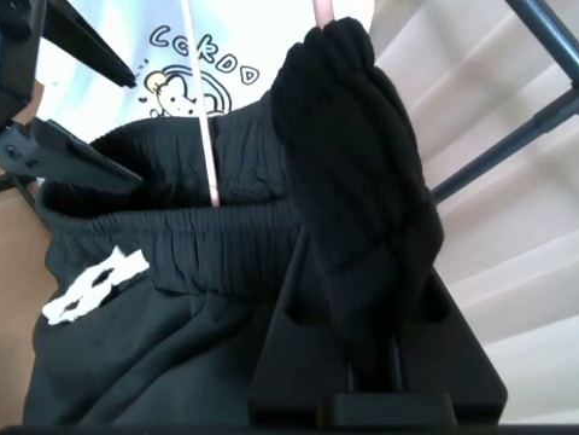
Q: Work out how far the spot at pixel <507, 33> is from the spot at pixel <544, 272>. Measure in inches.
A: 16.5 in
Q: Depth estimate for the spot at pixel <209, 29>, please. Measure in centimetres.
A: 57.8 cm
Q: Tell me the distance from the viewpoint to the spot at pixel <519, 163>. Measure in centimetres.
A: 63.8 cm
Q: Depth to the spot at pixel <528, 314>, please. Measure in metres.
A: 0.721 m
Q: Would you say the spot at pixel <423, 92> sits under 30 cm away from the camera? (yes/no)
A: no
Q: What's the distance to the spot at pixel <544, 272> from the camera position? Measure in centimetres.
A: 67.1 cm
